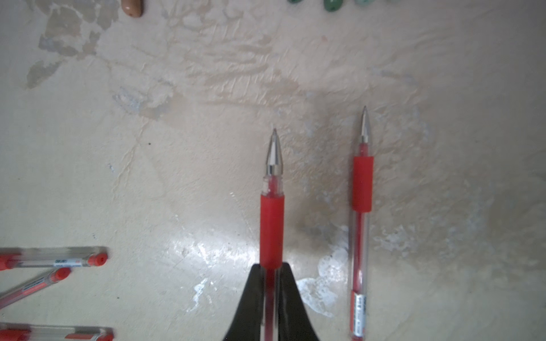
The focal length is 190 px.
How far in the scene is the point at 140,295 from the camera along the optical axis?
0.146 metres

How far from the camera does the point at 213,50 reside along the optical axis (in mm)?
121

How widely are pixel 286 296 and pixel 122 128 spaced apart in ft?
0.478

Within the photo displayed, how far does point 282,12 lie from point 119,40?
0.110 meters

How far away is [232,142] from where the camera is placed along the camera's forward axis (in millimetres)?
124

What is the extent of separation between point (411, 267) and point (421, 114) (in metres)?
0.085

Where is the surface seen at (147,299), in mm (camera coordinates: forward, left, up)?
(145, 93, -93)

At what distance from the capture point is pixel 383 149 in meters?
0.112

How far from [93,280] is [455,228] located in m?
0.254

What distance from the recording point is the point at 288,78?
0.380ft

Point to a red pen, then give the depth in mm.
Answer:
(272, 224), 82 mm

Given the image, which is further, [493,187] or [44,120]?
[44,120]

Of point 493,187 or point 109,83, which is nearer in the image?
point 493,187

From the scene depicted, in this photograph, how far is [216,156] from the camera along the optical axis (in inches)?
4.99

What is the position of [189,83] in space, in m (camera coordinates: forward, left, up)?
(0.125, 0.053, 0.051)

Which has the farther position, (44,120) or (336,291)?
(44,120)

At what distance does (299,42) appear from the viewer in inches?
4.45

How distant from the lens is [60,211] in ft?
0.492
